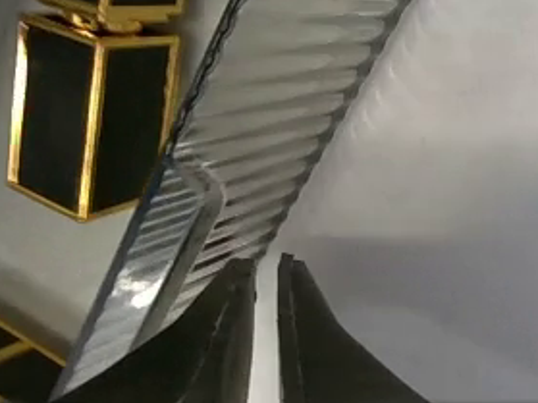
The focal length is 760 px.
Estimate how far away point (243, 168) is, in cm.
13.6
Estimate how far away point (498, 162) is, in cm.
13.6
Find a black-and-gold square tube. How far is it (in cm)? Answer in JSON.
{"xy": [93, 91], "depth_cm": 14.7}
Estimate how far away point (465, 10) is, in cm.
13.4
